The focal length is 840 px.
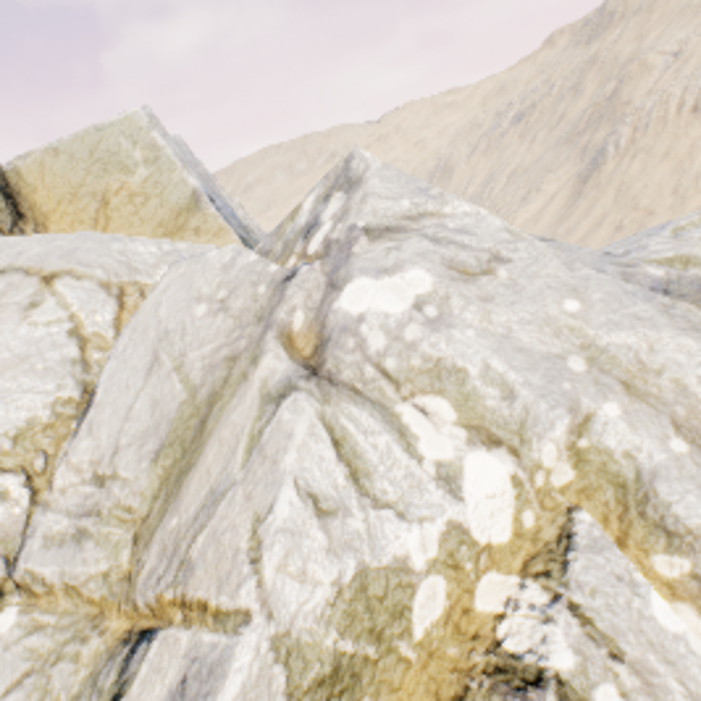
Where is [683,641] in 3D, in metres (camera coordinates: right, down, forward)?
(1.65, 1.40, 4.49)

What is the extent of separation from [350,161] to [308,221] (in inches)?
28.3

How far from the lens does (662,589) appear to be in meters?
4.87

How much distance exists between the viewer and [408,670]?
201 inches

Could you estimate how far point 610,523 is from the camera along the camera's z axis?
5104 millimetres

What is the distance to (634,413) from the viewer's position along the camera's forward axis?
5.35 metres

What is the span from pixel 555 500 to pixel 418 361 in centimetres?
127

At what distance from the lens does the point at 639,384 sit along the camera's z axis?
554 cm

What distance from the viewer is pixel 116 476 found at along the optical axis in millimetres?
7020

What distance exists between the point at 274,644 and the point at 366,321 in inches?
93.4

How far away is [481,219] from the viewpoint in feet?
21.8

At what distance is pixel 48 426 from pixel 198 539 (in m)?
4.36

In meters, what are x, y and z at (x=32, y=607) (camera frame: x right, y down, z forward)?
(-2.50, 1.95, 7.04)

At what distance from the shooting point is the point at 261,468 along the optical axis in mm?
5393

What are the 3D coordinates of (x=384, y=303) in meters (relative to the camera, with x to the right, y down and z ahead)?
(0.25, -0.38, 6.15)

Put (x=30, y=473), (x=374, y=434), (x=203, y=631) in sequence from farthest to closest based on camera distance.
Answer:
(x=30, y=473)
(x=374, y=434)
(x=203, y=631)

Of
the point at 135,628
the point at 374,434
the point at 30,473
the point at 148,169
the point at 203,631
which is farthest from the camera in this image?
the point at 148,169

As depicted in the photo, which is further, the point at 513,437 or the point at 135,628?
the point at 135,628

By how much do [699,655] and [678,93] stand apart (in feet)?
268

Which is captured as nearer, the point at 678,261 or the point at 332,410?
the point at 332,410

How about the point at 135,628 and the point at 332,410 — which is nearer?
the point at 332,410

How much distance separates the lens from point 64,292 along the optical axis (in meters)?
10.1

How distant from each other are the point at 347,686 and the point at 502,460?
1533 millimetres
